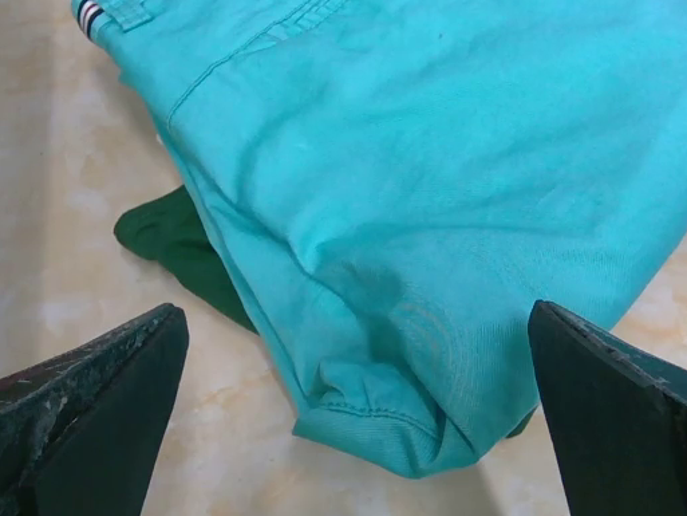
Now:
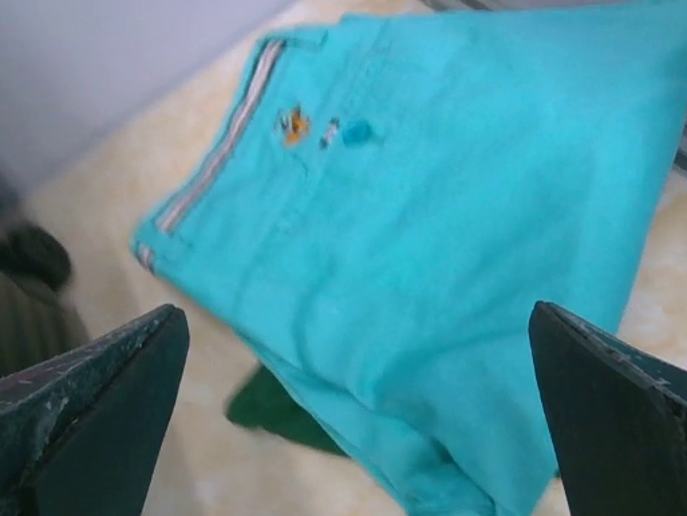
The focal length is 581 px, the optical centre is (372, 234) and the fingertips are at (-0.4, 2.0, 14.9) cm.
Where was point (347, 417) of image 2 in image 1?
[272, 273]
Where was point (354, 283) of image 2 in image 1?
[342, 121]
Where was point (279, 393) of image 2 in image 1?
[192, 224]
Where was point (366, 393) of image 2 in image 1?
[309, 250]
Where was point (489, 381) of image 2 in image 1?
[483, 274]
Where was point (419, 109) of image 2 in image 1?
out of view
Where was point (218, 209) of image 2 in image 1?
out of view
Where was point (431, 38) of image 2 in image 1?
out of view
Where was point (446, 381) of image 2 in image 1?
[426, 258]
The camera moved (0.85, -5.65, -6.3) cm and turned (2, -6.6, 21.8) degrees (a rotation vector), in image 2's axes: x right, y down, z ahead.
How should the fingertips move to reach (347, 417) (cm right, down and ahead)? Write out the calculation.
Match in image 1: (272, 273)
Lens distortion: small
Corrected for the turn = (272, 273) rotated by (-2, 6.6, -21.8) degrees = (363, 314)
Parallax in y = 314 - 417 = -103 px
Pixels from centre = 314 - 234 = 80 px
Depth = (focal length * move down - pixels from centre * move ahead) / parallax = (581 * (-5.65) - 80 * (-6.3)) / (-103) = (-3282.65 - (-504)) / (-103) = -2778.65 / (-103) = 27.0 cm
Right of the camera = (x - centre x) * depth / focal length = (347 - 372) * 27.0 / 581 = -1.2 cm
Down from the camera = (y - centre y) * depth / focal length = (417 - 234) * 27.0 / 581 = 8.5 cm
Offset = (right, down, depth) - fingertips = (-1.2, 8.5, 27.0) - (-0.4, 2.0, 14.9) = (-0.8, 6.5, 12.1) cm
Is that point where the fingertips would close? no
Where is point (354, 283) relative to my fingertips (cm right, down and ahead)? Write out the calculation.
Match in image 1: (342, 121)
Lens distortion: small
Corrected for the turn = (342, 121) rotated by (-2, 6.6, -21.8) degrees = (372, 148)
Parallax in y = 148 - 283 = -135 px
Pixels from centre = 148 - 234 = -86 px
Depth = (focal length * move down - pixels from centre * move ahead) / parallax = (581 * (-5.65) - (-86) * (-6.3)) / (-135) = (-3282.65 - 541.8) / (-135) = -3824.45 / (-135) = 28.3 cm
Right of the camera = (x - centre x) * depth / focal length = (354 - 372) * 28.3 / 581 = -0.9 cm
Down from the camera = (y - centre y) * depth / focal length = (283 - 234) * 28.3 / 581 = 2.4 cm
Offset = (right, down, depth) - fingertips = (-0.9, 2.4, 28.3) - (-0.4, 2.0, 14.9) = (-0.5, 0.4, 13.4) cm
Is that point where the fingertips would close? no
